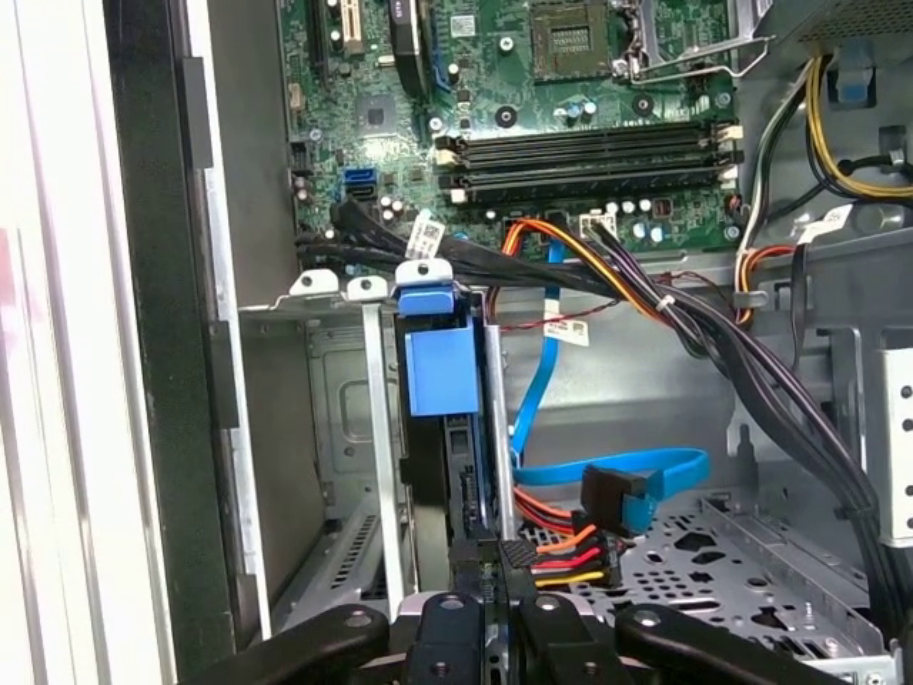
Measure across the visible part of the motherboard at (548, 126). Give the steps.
Real span ≈ 24.0 cm
Edges: (288, 126), (736, 126)
Span in pixels = 736 − 288 = 448 px
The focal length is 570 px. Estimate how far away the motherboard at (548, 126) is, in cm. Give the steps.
Depth = focal length × real span / span in pixels = 570 × 24.0 / 448 = 30.5 cm
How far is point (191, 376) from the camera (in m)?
0.16
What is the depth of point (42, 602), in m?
0.35
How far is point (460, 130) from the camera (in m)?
0.31
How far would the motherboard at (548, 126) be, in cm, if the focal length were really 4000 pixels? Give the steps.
Depth = focal length × real span / span in pixels = 4000 × 24.0 / 448 = 214.3 cm
